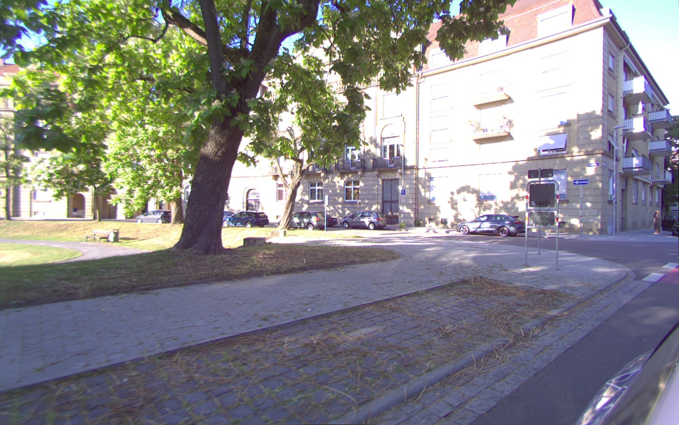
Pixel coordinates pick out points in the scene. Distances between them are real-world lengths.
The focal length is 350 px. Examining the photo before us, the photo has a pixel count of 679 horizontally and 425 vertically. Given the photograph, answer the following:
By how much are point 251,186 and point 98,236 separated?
22.1 meters

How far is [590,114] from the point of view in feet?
79.1

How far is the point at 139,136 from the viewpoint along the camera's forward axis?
71.0 ft

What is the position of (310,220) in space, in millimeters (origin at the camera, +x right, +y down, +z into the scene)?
(-1855, 888, 26655)

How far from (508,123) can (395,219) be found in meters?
12.8

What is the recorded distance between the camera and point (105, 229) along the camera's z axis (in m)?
26.3

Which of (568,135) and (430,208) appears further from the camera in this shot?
(430,208)

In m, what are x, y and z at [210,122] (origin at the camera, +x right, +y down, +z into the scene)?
(-2.85, -1.88, 8.02)

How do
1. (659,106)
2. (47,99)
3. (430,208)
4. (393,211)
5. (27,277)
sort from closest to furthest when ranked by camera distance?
(27,277) → (47,99) → (430,208) → (393,211) → (659,106)

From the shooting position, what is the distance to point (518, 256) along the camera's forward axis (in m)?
10.2

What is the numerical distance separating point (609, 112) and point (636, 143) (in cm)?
929

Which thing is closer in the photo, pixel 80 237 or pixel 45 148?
pixel 45 148

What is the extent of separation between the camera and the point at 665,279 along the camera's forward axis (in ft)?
25.3

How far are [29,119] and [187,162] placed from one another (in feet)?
10.5

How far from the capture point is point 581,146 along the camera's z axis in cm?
2448

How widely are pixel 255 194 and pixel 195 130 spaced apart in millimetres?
35560

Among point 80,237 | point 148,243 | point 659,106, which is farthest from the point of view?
point 659,106

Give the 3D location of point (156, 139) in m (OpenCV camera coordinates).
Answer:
(-6.54, -2.45, 12.87)

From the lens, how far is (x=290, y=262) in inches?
316

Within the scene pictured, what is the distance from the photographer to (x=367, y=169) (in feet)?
119

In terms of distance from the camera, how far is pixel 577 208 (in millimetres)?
24596

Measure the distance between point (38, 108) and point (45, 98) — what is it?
1.07 feet

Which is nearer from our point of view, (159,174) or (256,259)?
(256,259)
